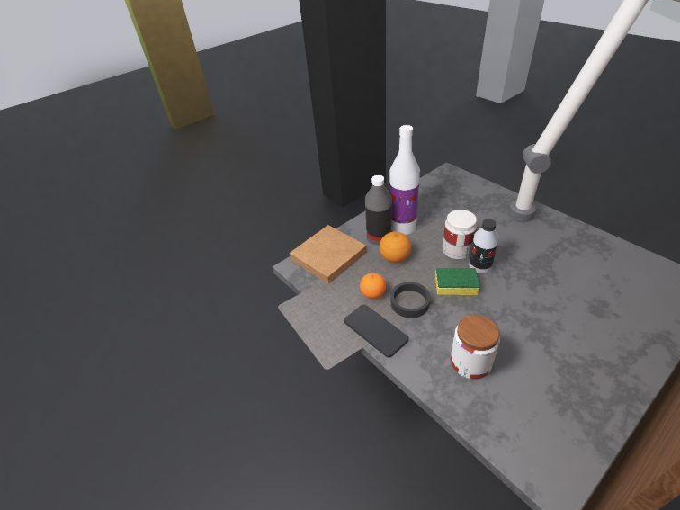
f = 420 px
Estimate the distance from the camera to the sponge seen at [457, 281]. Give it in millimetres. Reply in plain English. 979 mm, roughly.
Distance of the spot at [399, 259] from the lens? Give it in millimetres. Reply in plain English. Maybe 1049 mm.
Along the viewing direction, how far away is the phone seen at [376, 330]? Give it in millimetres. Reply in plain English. That's 924 mm.
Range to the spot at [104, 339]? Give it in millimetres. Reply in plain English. The camera is 1783 mm from the spot at [104, 339].
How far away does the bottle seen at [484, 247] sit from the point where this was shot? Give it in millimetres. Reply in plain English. It's 979 mm away.
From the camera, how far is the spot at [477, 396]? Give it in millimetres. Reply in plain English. The camera is 804 mm from the spot at [477, 396].
